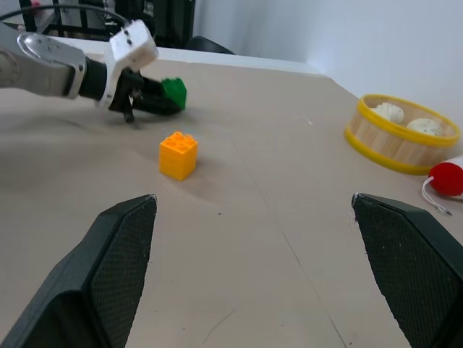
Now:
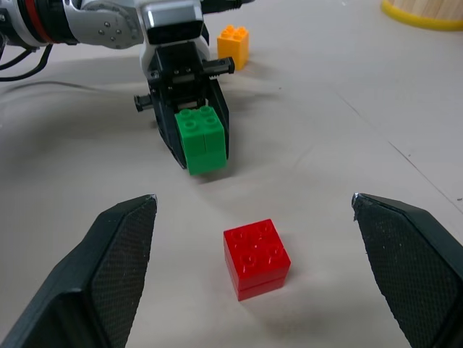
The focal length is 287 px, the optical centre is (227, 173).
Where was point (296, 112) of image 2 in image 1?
[234, 242]
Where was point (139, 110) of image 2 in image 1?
moved
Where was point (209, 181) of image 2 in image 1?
hidden
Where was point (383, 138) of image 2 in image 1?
[323, 296]
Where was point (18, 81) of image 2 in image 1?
out of view
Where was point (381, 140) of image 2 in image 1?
[320, 298]
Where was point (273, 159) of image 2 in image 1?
[189, 307]
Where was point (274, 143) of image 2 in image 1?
[197, 283]
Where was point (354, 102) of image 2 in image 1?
[300, 241]
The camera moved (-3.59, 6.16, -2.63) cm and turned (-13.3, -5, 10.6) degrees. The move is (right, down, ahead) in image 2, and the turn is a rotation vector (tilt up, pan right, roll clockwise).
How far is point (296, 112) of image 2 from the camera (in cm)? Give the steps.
Same point in image 1: (234, 242)
Lens distortion: small
With the camera's turn undone = (234, 242) rotated by (13.3, 5, -10.6) degrees = (265, 170)
Parallax in y = 170 - 112 = 58 px
Pixels from centre = 170 - 173 = -3 px
Depth = (focal length * move down - pixels from centre * move ahead) / parallax = (287 * 6.16 - (-3) * (-2.63)) / 58 = (1767.92 - 7.89) / 58 = 1760.03 / 58 = 30.3 cm
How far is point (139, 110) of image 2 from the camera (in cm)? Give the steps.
Same point in image 1: it moved, so can't triangulate
Estimated depth ≈ 25.5 cm
